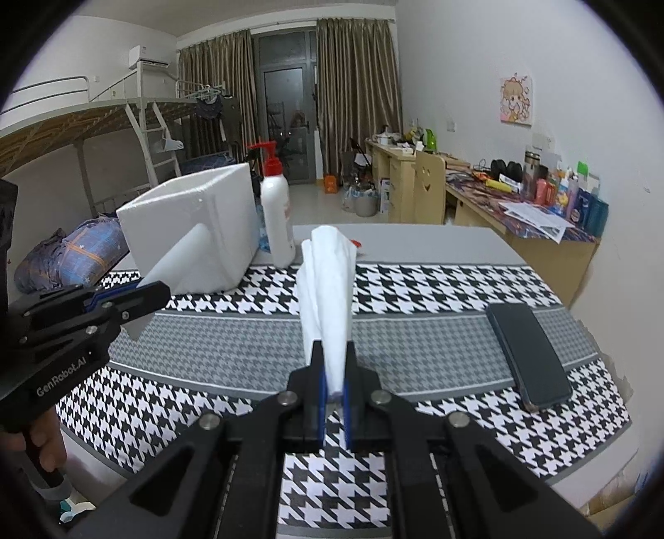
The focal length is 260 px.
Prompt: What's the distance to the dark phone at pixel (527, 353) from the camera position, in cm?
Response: Approximately 22.2 cm.

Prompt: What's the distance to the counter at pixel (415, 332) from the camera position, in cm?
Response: Approximately 28.5 cm.

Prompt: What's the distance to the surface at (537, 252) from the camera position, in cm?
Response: Approximately 57.0 cm.

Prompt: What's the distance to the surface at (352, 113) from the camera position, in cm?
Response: Approximately 305.0 cm.

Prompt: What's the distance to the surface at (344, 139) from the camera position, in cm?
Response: Approximately 325.1 cm.

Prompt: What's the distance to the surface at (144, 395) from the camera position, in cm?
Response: Approximately 20.8 cm.

